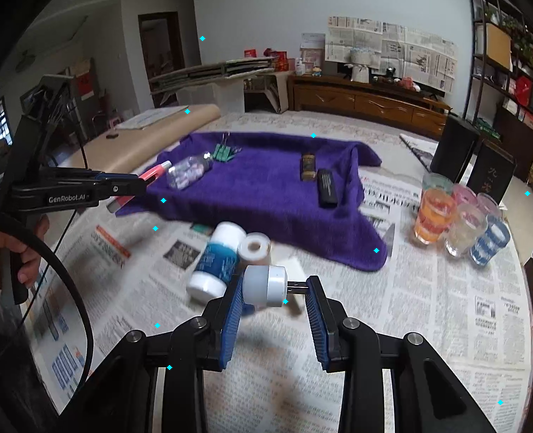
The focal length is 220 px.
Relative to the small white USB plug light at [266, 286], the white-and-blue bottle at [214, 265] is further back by 6.9 centimetres.
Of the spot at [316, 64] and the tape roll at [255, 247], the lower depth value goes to the tape roll at [255, 247].
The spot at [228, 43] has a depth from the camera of 214.4 centimetres.
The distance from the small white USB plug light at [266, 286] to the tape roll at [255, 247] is 9.1 centimetres.
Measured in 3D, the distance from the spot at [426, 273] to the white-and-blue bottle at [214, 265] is 21.6 centimetres.
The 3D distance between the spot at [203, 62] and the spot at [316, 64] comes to 165.7 centimetres.
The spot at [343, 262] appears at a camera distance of 20.5 centimetres.
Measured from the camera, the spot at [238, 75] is 125.2 centimetres away.
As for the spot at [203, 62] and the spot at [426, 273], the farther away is the spot at [203, 62].
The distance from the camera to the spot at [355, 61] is 147.1 centimetres.
